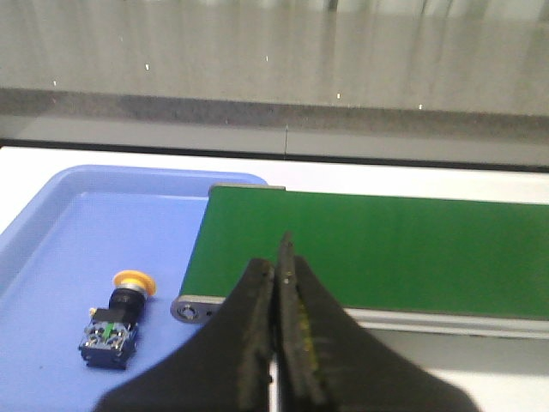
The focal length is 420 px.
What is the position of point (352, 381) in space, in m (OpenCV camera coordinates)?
(0.011, 0.028, 0.061)

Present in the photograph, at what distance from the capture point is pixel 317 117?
58.0cm

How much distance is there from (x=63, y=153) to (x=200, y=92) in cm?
22.2

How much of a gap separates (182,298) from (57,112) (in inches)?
15.91

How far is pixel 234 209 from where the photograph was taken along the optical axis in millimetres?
411

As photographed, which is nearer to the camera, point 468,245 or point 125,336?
point 125,336

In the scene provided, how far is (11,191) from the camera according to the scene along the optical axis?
0.53 meters

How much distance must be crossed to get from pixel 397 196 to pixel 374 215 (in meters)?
0.04

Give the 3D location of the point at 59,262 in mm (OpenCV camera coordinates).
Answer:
(-222, 77, 436)

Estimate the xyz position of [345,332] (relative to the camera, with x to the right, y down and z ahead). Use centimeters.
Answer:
(1.3, 2.6, 7.7)

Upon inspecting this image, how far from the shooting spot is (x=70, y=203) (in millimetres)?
513

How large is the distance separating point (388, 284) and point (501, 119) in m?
0.36

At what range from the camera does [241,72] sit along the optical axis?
0.65 meters

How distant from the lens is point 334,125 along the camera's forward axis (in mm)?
588

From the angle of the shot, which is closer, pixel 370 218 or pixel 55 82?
pixel 370 218

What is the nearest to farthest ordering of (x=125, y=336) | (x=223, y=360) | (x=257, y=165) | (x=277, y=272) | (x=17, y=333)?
(x=223, y=360) < (x=277, y=272) < (x=125, y=336) < (x=17, y=333) < (x=257, y=165)

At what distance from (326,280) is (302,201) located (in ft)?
0.35

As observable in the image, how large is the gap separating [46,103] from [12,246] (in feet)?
0.79

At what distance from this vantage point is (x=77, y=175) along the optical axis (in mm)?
521

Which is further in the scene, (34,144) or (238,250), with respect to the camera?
(34,144)

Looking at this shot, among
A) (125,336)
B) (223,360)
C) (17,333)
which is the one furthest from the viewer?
(17,333)

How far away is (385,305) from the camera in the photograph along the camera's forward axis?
1.045 feet

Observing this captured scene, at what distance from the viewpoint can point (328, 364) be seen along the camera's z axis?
2.58 inches
